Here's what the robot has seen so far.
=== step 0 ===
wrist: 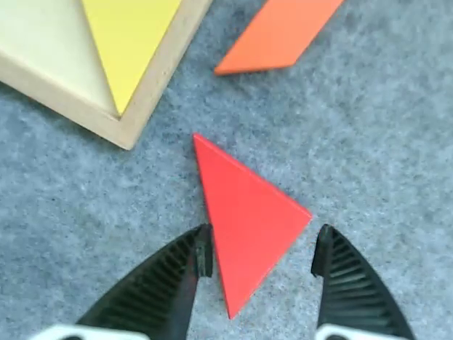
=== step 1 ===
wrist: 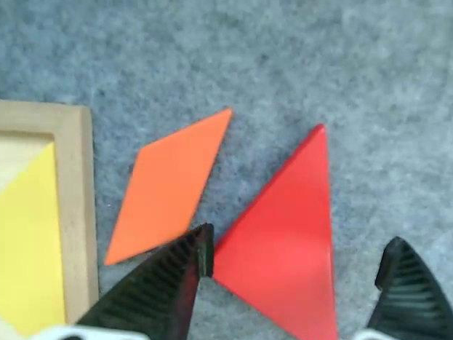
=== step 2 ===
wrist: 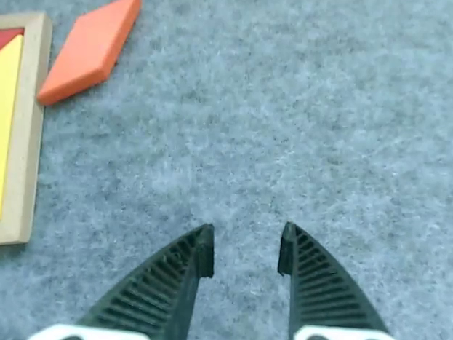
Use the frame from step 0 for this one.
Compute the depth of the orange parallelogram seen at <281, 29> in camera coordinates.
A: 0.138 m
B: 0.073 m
A
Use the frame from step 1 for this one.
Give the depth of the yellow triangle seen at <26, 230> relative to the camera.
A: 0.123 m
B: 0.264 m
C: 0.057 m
A
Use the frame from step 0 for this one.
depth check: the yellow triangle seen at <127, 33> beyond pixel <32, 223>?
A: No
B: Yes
A
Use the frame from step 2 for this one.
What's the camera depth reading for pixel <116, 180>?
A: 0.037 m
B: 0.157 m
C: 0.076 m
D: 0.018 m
B
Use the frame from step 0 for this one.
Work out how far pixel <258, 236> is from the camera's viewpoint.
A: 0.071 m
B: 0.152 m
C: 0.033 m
B
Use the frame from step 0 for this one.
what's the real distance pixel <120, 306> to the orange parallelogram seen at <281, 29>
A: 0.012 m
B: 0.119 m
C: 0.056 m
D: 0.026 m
B
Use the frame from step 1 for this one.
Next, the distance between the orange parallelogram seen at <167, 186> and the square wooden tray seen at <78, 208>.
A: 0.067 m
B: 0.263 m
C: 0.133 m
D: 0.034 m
D
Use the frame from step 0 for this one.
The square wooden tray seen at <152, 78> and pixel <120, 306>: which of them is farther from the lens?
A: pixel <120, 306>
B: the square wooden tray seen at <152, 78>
B
